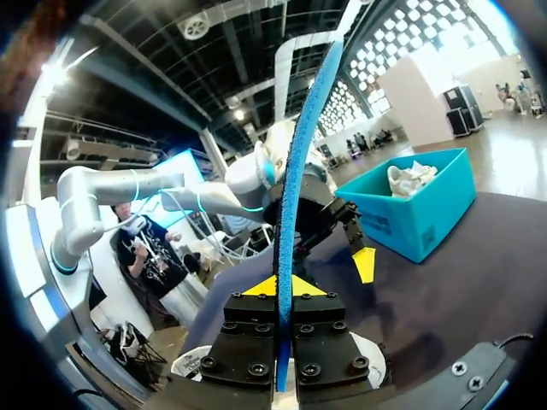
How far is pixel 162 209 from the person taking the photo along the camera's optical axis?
1.530 meters

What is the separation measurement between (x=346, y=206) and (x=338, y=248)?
34.2 cm

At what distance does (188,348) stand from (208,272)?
3.789 m

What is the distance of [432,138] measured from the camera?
3601 millimetres

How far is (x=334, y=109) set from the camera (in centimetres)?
705.0

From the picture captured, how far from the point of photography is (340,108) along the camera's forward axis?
6.804 m

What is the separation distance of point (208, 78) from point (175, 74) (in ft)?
3.802

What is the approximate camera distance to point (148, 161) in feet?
15.331

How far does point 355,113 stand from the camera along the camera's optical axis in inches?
248.73

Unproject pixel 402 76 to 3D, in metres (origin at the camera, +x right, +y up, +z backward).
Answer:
(3.410, 3.886, -3.278)

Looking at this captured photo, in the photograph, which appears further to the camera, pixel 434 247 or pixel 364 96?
pixel 364 96

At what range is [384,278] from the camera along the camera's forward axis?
0.307 meters

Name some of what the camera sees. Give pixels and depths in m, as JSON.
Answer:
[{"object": "teal cardboard shoebox", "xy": [410, 206], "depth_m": 0.250}, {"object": "long foam insole", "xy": [303, 145], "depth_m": 0.067}]

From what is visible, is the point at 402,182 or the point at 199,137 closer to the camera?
the point at 402,182

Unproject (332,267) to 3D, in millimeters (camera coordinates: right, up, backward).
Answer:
(122, -152, -446)

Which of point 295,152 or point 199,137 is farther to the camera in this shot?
point 199,137

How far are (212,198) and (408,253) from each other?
1.670 feet

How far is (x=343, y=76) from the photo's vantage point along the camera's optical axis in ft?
19.397
